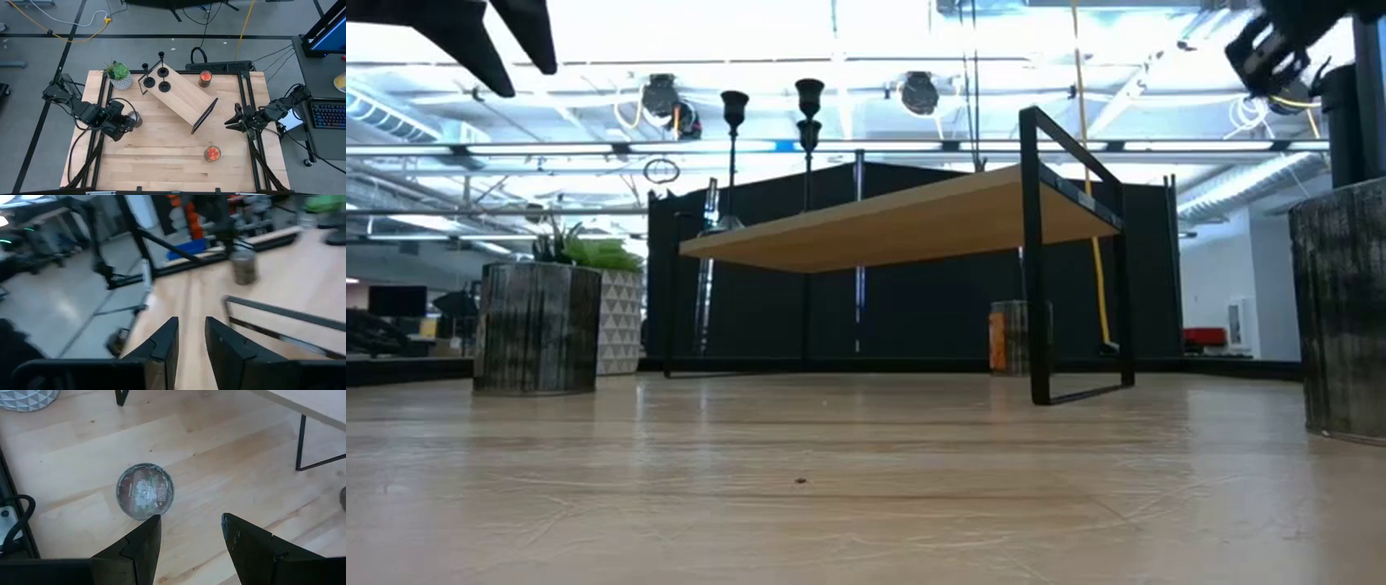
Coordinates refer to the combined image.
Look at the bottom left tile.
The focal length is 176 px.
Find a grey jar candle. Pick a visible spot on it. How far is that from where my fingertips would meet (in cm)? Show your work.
Where the fingertips would meet: pixel (190, 520), depth ≈ 11.0 cm
Grey jar candle: pixel (145, 491), depth ≈ 23.3 cm
Forward = object depth - fingertip depth = 23.3 - 11.0 = 12.3 cm
Right of the fingertips ≈ -4.9 cm
Down from the fingertips ≈ -1.6 cm
Total distance = sqrt(forward^2 + right^2 + down^2) = sqrt(12.3^2 + (-4.9)^2 + (-1.6)^2) = 13.3 cm
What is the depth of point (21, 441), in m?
0.293
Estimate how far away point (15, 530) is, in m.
0.237
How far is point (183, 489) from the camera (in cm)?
33.2
